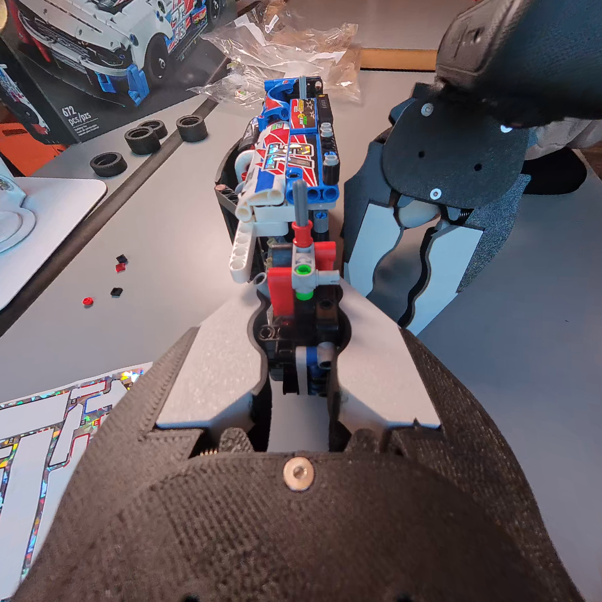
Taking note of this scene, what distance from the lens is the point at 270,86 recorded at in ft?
0.573

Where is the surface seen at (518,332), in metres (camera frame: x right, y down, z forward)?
(0.180, 0.026, 0.209)

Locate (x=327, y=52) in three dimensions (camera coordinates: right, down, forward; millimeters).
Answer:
(51, -477, 485)

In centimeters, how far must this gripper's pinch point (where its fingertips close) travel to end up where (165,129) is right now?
44.0

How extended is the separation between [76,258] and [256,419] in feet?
1.017

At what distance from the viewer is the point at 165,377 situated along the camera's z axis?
0.075 m

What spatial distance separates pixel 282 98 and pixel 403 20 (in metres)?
0.832

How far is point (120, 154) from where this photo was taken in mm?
361

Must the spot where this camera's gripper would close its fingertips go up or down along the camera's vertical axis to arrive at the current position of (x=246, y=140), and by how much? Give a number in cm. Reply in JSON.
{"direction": "up", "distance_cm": 8.9}

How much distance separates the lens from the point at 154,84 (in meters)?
0.445

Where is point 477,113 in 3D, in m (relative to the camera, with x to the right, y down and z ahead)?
(0.091, -0.096, 0.129)

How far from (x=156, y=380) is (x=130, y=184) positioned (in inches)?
14.87

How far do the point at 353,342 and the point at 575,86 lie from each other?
0.088 meters

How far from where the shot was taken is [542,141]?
21.3 centimetres

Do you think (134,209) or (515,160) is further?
(134,209)

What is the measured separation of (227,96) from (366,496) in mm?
600

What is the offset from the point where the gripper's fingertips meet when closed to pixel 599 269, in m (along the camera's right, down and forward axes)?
(0.286, -0.016, 0.089)

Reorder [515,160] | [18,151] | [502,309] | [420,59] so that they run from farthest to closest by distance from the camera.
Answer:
1. [18,151]
2. [420,59]
3. [502,309]
4. [515,160]

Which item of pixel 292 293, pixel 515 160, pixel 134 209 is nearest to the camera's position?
pixel 292 293

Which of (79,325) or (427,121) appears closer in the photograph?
(427,121)

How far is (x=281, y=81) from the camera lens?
17.6 centimetres

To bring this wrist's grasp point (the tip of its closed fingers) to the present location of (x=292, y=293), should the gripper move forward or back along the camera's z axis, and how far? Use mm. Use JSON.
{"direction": "back", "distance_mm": 60}

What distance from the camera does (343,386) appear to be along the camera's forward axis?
72 mm

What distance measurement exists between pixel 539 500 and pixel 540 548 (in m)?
0.164

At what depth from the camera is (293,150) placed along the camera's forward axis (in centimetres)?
12.4

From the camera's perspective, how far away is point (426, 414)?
6.5 cm

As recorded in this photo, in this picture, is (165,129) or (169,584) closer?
(169,584)
